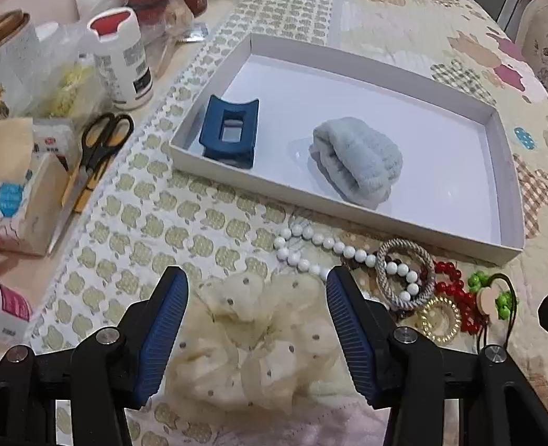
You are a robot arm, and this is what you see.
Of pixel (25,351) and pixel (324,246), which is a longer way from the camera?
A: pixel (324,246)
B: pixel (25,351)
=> A
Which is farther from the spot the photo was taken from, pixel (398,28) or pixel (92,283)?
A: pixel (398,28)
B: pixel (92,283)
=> A
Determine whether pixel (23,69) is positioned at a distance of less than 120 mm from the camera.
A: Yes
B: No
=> B
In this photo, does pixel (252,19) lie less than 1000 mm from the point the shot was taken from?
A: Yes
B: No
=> A
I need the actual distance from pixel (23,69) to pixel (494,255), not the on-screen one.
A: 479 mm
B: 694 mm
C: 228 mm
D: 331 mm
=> A
